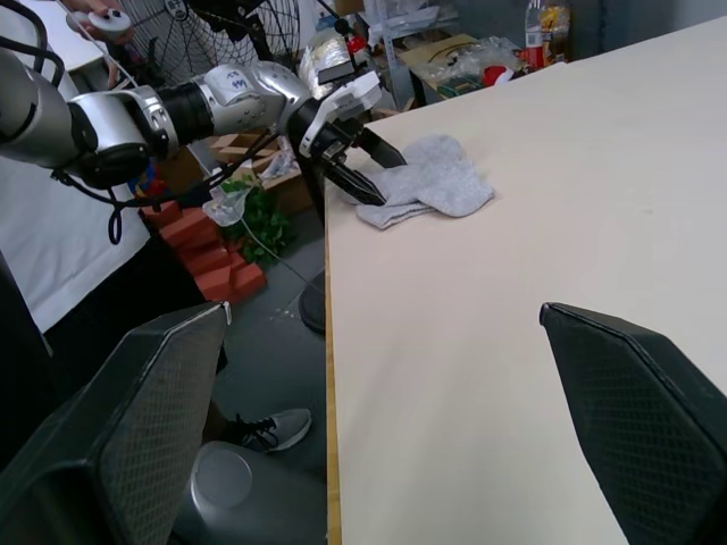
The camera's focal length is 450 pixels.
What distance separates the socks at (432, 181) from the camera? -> 47.6 cm
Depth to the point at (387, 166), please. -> 52.8 cm
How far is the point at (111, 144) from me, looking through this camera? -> 37.1 cm
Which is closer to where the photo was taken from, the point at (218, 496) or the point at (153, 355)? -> the point at (153, 355)
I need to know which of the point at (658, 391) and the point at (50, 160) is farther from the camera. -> the point at (50, 160)
